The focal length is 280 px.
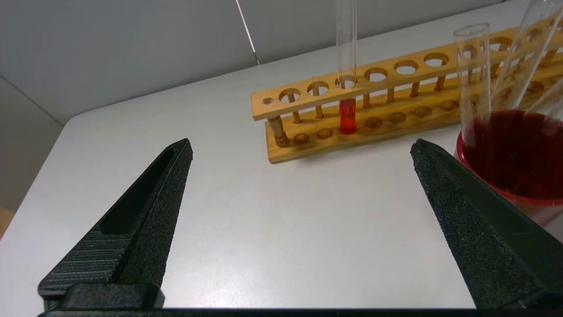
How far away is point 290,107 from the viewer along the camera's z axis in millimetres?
285

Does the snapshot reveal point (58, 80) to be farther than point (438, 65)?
Yes

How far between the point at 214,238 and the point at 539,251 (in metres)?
0.29

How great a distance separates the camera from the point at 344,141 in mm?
336

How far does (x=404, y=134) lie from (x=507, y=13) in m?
0.28

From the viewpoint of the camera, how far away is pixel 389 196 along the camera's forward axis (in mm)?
295

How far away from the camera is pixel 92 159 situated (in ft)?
1.50

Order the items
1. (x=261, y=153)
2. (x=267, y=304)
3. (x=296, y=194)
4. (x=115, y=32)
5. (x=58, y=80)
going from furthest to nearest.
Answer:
(x=58, y=80) > (x=115, y=32) > (x=261, y=153) > (x=296, y=194) > (x=267, y=304)

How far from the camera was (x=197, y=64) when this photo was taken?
499 millimetres

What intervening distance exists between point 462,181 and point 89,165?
0.51 meters

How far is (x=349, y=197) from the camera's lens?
12.05 inches

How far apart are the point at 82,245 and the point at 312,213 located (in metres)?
0.25

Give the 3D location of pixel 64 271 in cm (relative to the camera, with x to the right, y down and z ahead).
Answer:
(-4.9, 2.6, 6.4)

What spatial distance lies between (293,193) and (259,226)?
5.3cm

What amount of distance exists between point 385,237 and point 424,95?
0.613 ft

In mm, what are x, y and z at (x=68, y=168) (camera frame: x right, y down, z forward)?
(-342, 20, 458)

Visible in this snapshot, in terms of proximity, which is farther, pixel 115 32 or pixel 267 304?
pixel 115 32

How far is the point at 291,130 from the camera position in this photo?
1.196 ft

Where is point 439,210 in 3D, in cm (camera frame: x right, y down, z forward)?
(6.0, 2.0, 10.4)

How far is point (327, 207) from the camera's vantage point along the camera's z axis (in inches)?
11.99

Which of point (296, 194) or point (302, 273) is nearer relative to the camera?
point (302, 273)

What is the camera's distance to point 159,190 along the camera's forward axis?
9.0cm

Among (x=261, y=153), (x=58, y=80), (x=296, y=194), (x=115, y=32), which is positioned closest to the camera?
(x=296, y=194)
